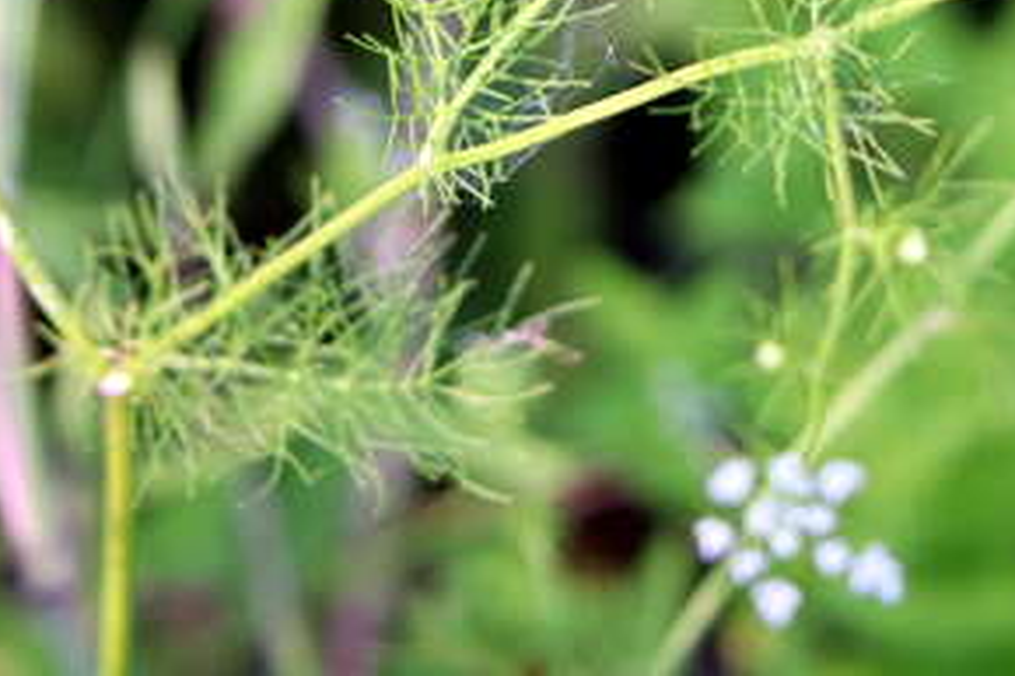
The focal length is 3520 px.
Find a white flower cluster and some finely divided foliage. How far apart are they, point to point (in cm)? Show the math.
White flower cluster: pixel (789, 530), depth ≈ 32.9 cm
Finely divided foliage: pixel (295, 355), depth ≈ 34.5 cm
Difference across the image ≈ 4.9 cm
Depth difference = 34.5 − 32.9 = 1.6 cm
Distance = √(difference across the image² + depth difference²) = √(4.9² + 1.6²) = 5.2 cm
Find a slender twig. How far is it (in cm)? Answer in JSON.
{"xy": [659, 92], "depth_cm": 29.1}
